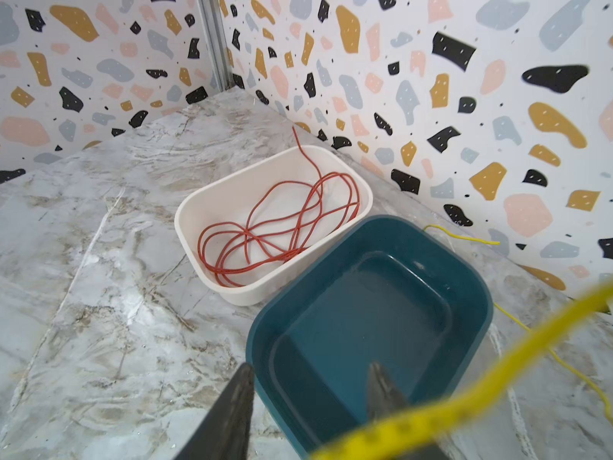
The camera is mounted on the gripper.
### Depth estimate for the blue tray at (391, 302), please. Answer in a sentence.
The z-distance from the camera to the blue tray is 0.328 m.

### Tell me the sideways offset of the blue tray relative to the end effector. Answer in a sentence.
Seen from the wrist camera, the blue tray is offset from the fingertips by 0.106 m right.

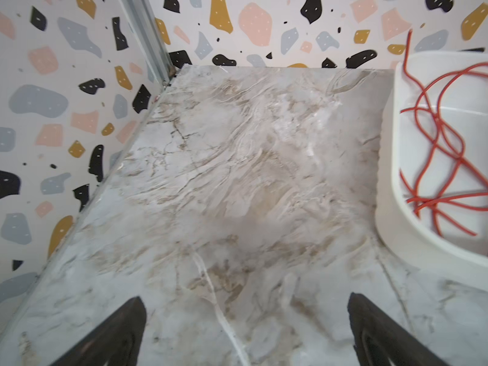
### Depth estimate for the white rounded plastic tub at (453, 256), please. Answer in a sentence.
The z-distance from the camera to the white rounded plastic tub is 0.131 m.

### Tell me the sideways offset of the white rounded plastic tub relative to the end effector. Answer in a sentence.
Seen from the wrist camera, the white rounded plastic tub is offset from the fingertips by 0.133 m right.

